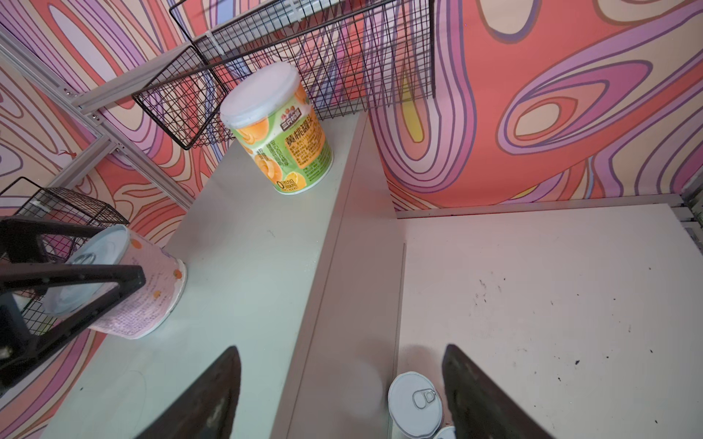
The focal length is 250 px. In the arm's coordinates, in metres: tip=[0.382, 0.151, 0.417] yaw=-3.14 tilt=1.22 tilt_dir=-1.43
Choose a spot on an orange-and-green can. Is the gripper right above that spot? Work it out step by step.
Orange-and-green can: pixel (281, 136)
Spot straight below the gripper: (424, 424)
Offset right in the image ≈ -0.045 m
Offset up in the image ≈ 0.161 m
Image right, in the arm's axes = (cos(yaw), sin(yaw)) = (cos(-3.14), sin(-3.14)) = (-1.000, -0.002)
Image up, in the arm's axes = (-sin(yaw), cos(yaw)) = (0.002, -1.000)
Move = offset right · image right + offset up · image up = -0.045 · (-1.000, -0.002) + 0.161 · (0.002, -1.000) = (0.045, -0.161) m
Target = tip + move = (0.382, 0.151) + (0.045, -0.161) = (0.427, -0.010) m
Distance to move = √(0.045² + (-0.161)²) = 0.167 m
Lined up (within 0.02 m)? 0.167 ≥ 0.02, so no
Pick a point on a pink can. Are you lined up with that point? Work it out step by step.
Pink can: pixel (145, 289)
Spot straight below the gripper: (424, 424)
Offset right in the image ≈ -0.178 m
Offset up in the image ≈ 0.070 m
Image right, in the arm's axes = (cos(yaw), sin(yaw)) = (cos(-3.14), sin(-3.14)) = (-1.000, -0.002)
Image up, in the arm's axes = (-sin(yaw), cos(yaw)) = (0.002, -1.000)
Move = offset right · image right + offset up · image up = -0.178 · (-1.000, -0.002) + 0.070 · (0.002, -1.000) = (0.178, -0.070) m
Target = tip + move = (0.382, 0.151) + (0.178, -0.070) = (0.560, 0.081) m
Distance to move = √(0.178² + (-0.070)²) = 0.191 m
Lined up (within 0.02 m)? 0.191 ≥ 0.02, so no
